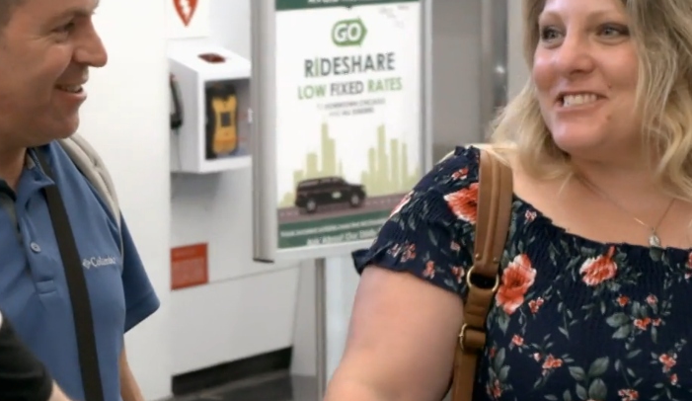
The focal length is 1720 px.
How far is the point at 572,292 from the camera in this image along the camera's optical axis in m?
2.41

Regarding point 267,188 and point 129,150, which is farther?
point 129,150

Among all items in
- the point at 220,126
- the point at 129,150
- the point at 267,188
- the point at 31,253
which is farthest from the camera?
the point at 220,126

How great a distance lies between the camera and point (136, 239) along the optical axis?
231 inches

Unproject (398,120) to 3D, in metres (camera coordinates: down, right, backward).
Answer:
(-0.25, 0.16, -5.38)

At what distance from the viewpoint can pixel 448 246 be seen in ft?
7.97

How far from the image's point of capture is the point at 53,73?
219 cm

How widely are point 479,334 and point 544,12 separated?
0.54 metres

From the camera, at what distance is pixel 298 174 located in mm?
4937

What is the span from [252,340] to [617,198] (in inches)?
202

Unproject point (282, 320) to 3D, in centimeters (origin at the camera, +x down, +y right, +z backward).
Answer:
(54, -28, -774)

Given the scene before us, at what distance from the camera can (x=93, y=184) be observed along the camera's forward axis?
95.8 inches

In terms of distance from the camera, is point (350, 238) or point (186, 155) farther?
point (186, 155)

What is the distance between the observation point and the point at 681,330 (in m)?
2.39

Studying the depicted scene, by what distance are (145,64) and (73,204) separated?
359cm

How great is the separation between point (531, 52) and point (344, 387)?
2.09ft

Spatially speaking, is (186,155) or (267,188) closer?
(267,188)

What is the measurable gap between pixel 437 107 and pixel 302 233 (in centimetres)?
192

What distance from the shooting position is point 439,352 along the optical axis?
7.92ft

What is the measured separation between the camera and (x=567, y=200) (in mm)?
2531

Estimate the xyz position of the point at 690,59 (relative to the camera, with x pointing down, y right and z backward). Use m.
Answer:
(-0.20, 0.50, -2.54)

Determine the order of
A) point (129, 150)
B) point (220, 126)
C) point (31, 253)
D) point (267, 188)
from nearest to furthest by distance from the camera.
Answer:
1. point (31, 253)
2. point (267, 188)
3. point (129, 150)
4. point (220, 126)

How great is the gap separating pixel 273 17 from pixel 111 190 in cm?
238
